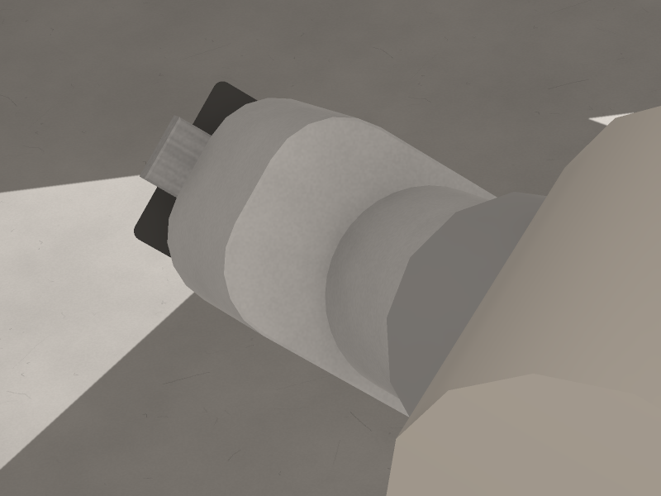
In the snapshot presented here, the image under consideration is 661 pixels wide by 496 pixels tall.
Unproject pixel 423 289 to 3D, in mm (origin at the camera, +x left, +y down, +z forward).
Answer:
(-18, 8, 497)

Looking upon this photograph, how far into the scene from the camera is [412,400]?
501 mm

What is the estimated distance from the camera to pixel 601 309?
0.416 m

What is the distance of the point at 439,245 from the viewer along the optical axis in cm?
50.2

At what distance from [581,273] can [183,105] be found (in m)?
0.608

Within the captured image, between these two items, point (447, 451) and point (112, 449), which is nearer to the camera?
point (447, 451)

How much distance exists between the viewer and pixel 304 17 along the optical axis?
1.066 meters

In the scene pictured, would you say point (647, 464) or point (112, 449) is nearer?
point (647, 464)

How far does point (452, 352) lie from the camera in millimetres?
441

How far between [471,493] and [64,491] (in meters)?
0.433

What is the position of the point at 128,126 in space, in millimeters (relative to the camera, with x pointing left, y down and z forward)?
(79, -47, 1015)

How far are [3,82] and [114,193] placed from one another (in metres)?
0.100

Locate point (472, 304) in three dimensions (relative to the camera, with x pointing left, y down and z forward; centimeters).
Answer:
(-2.6, 1.0, 47.3)

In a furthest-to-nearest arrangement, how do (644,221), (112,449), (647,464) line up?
(112,449), (644,221), (647,464)

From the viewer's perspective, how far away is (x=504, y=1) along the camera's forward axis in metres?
1.059

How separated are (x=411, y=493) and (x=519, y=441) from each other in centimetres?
2.6

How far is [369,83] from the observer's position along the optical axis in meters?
1.020

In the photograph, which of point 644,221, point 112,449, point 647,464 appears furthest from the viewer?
point 112,449

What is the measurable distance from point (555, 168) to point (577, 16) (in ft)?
0.346

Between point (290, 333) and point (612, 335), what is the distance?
0.163 meters

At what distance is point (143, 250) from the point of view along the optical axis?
3.108 feet

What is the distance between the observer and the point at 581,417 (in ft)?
1.334
